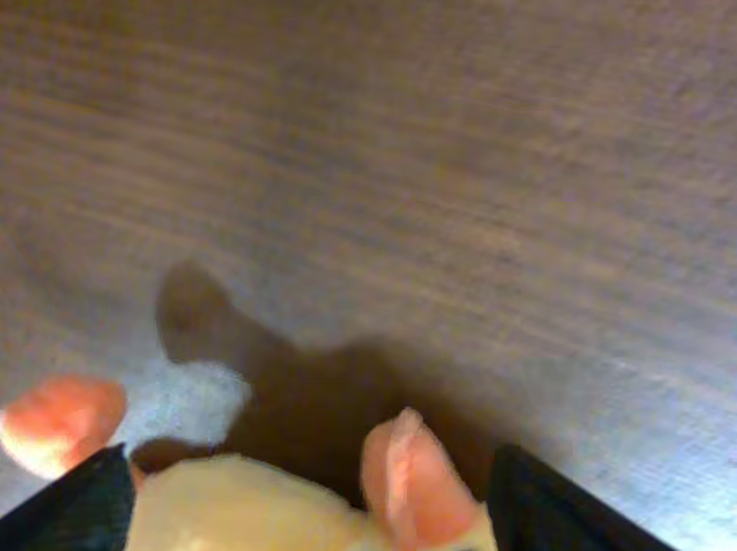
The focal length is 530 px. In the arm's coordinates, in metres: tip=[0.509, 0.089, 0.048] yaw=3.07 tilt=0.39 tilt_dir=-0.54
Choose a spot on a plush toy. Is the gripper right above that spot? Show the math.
Plush toy: at (235, 520)
Spot straight below the gripper: (382, 356)
Gap right in the picture ≈ -0.027 m
Gap up in the picture ≈ -0.033 m
Picture right, in the arm's axes = (cos(yaw), sin(yaw)) = (cos(3.07), sin(3.07)) = (-0.997, 0.072)
Picture up, in the arm's axes = (-sin(yaw), cos(yaw)) = (-0.072, -0.997)
Move = gap right × picture right + gap up × picture up = -0.027 × (-0.997, 0.072) + (-0.033) × (-0.072, -0.997) = (0.029, 0.031) m
Goal = tip + move = (0.509, 0.089) + (0.029, 0.031) = (0.538, 0.120) m
Length of the move = √(0.029² + 0.031²) = 0.042 m
Lined up (within 0.02 m)? 0.042 ≥ 0.02, so no
